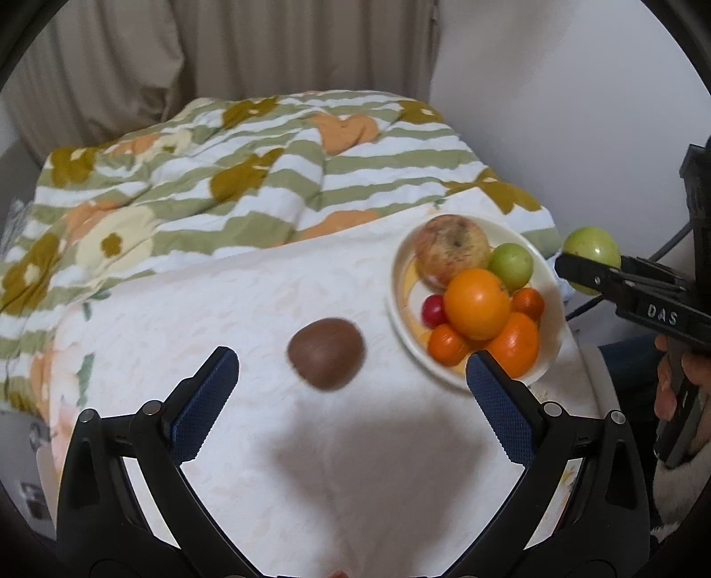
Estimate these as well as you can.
How far off is the spot at (133, 196) from whoever took this picture?
1. 46 in
2. 23 in
2
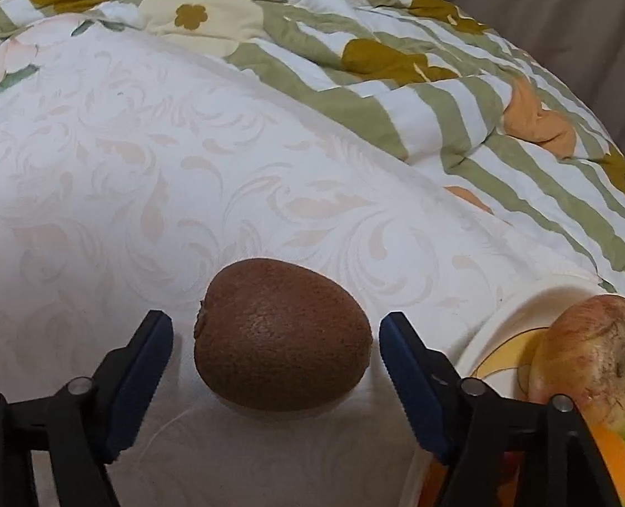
How far off is the spot at (60, 113) from whoever took this picture?
1. 4 in
2. 7 in
2
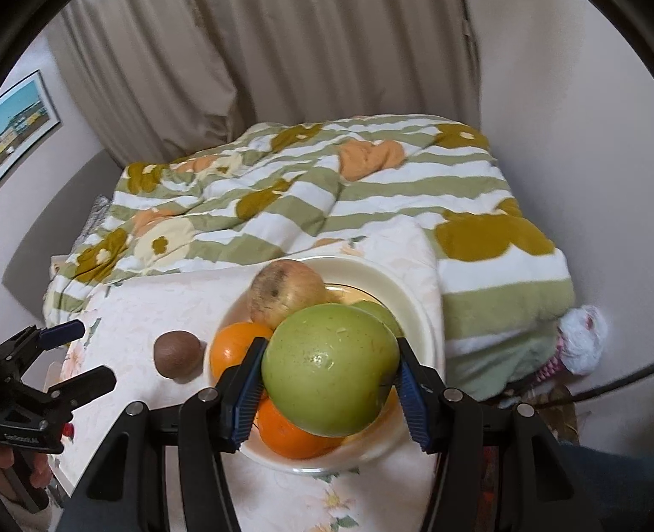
How far off is the spot at (201, 304) from whoever took this picture?
1. 12 in
2. 1 in
3. 3 in
4. 6 in
1
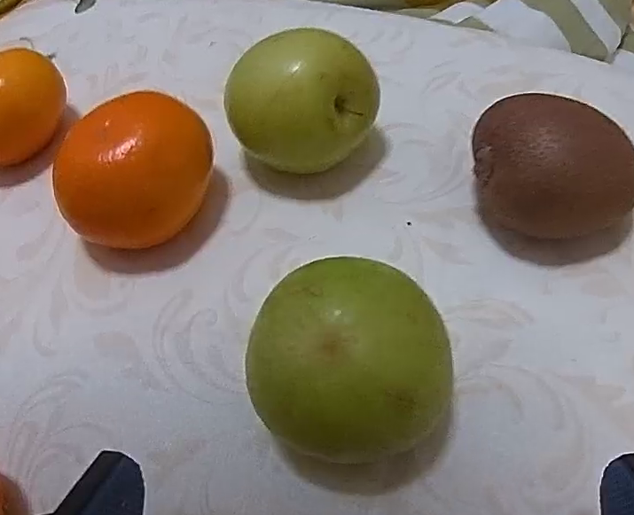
How far off is the spot at (165, 426) from whoever took this picture?
1. 6 in
2. 4 in
1
